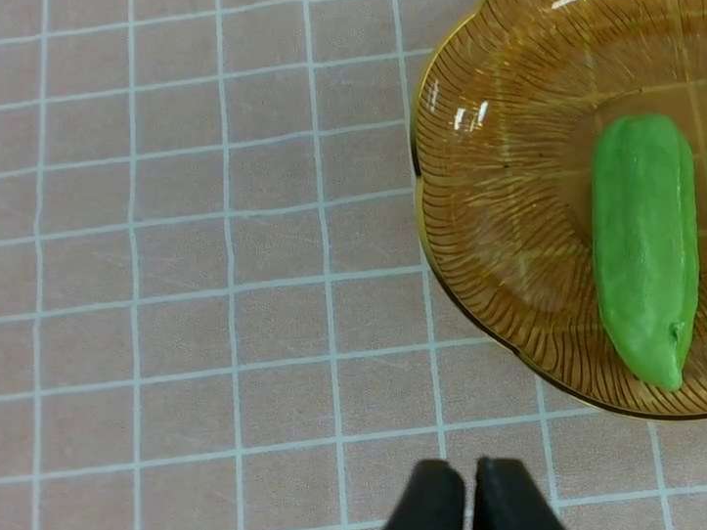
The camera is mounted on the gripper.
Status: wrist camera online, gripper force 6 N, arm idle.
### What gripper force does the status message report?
6 N

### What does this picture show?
It shows a green vegetable-like object on an amber plate, seen from above on a checked surface with dark gripper tips at the bottom edge.

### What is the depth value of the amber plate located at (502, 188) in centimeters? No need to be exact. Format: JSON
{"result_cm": 43}

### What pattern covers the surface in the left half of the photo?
It has a grid of pale blue lines on a greyish-beige background.

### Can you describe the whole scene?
A translucent amber plate with a scalloped rim and ridged lines sits at the right on a greyish-beige checked surface. A smooth, elongated green object resembling a vegetable lies on the plate. Two dark gripper tips poke in at the bottom edge.

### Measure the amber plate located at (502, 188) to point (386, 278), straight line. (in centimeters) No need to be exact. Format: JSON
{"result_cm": 7}

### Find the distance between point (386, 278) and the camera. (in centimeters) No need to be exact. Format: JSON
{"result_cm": 43}

